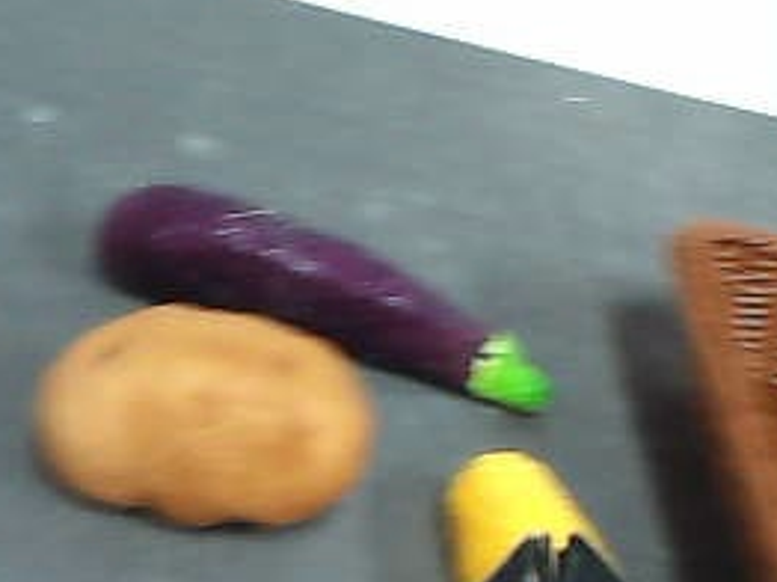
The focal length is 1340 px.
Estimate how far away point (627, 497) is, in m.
0.482
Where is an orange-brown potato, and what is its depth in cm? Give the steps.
Position in the image: (185, 411)
Opposite edges: (37, 415), (372, 415)
Apparent size = 372 - 37 = 335 px
Actual size: about 9.3 cm
Distance from the camera = focal length * actual size / apparent size = 1340 * 9.3 / 335 = 37.2 cm
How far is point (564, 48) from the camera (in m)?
0.812
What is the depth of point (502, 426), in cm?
49.3
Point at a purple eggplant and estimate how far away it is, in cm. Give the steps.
Position in the image: (179, 244)
Opposite edges: (104, 221), (521, 348)
Apparent size = sqrt((521 - 104)^2 + (348 - 221)^2) = 436 px
Actual size: about 15.4 cm
Distance from the camera = focal length * actual size / apparent size = 1340 * 15.4 / 436 = 47.3 cm
